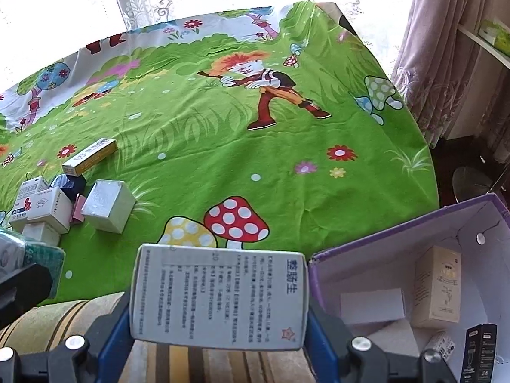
> For my lab report, what is the width of the white medicine box seen at (220, 297)? In millimetres, please. No need to be exact. Spell it out.
Thirty-nine millimetres
> What is the depth value of the white medicine box seen at (220, 297)? In millimetres, please. No need to be exact. Spell it out.
Ninety-seven millimetres
> Distance of the cream carton seen at (437, 292) relative to the white medicine box seen at (220, 297)? In millimetres, please. No need to be exact. Spell it out.
Two hundred ninety-three millimetres
> distance from camera to the cream carton seen at (437, 292)? In millimetres, please. No need to be exact. Spell it out.
Two hundred twenty-five millimetres
